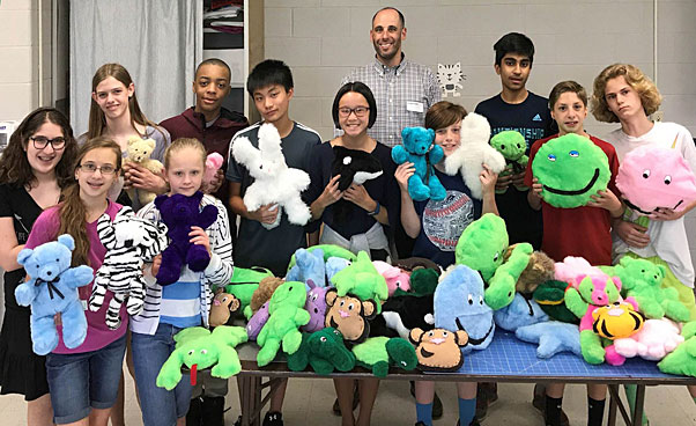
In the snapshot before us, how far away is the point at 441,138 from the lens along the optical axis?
290 centimetres

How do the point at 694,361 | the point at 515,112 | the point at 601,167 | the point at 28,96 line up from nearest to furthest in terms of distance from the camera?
the point at 694,361 < the point at 601,167 < the point at 515,112 < the point at 28,96

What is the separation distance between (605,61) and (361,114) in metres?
2.35

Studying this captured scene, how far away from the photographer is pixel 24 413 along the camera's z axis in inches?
133

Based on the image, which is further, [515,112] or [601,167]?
[515,112]

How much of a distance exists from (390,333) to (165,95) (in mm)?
2327

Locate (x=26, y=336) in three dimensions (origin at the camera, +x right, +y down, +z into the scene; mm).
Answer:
(-1139, 435, 2490)

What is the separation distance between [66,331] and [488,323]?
1.39 m

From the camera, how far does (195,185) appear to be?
8.30 feet

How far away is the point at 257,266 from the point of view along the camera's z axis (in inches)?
116

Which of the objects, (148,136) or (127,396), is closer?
(148,136)

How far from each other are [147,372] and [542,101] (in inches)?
81.9

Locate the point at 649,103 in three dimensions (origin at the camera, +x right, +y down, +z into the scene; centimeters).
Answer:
(125, -45, 292)

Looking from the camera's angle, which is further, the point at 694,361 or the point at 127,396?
the point at 127,396

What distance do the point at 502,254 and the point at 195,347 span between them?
3.76 ft

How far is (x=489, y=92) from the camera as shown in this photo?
454 centimetres

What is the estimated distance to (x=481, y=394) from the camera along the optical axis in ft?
11.1

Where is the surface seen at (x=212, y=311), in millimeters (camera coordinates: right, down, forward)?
(-498, 362, 2580)

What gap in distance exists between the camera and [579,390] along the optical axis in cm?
368

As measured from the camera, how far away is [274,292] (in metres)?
2.53

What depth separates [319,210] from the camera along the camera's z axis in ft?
9.54

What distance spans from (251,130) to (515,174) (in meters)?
1.16

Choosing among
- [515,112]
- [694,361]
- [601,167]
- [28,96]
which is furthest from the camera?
[28,96]
